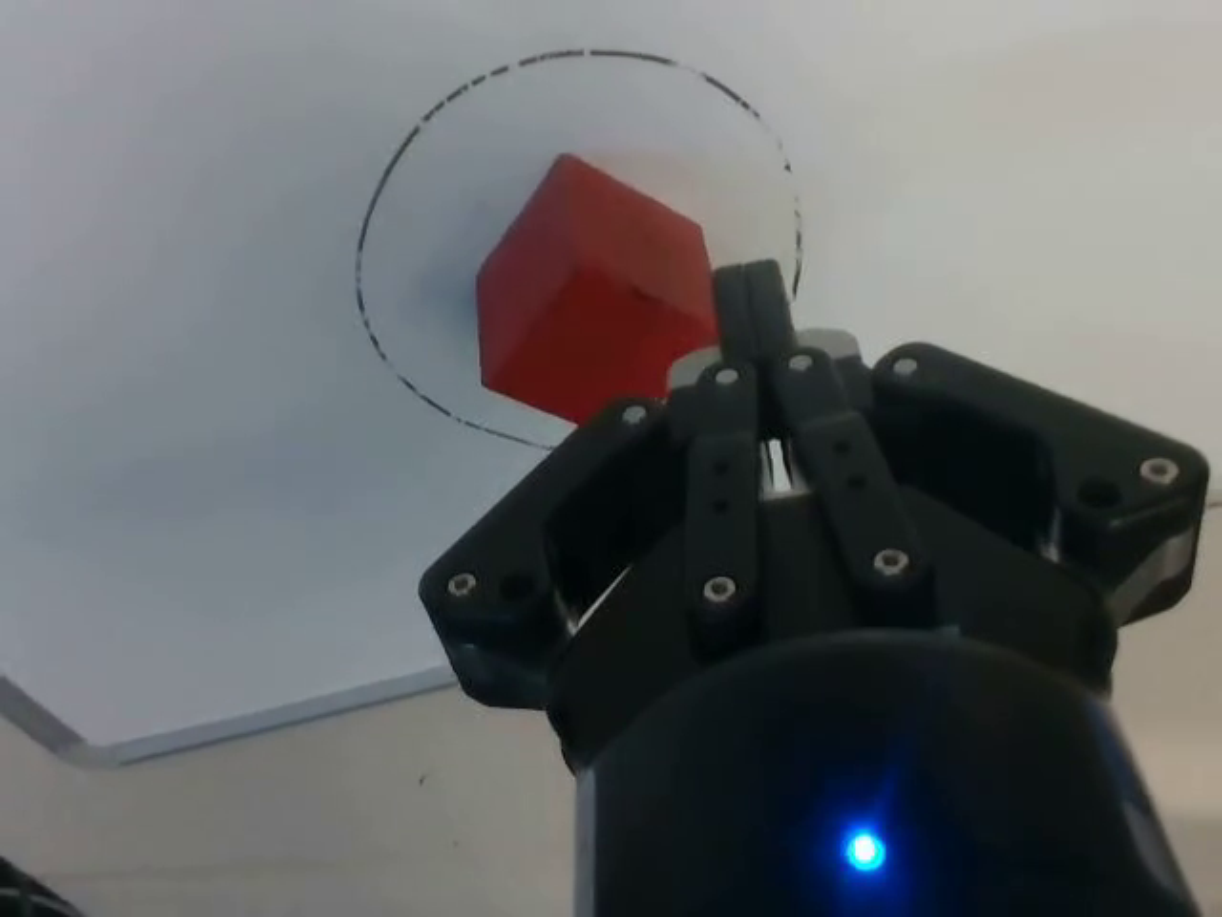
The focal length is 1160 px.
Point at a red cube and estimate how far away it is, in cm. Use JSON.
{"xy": [596, 285], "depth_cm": 29.9}
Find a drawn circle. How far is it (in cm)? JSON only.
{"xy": [676, 134], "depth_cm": 32.0}
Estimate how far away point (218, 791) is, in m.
0.58
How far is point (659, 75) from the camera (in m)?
0.31
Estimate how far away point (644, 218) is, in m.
0.33
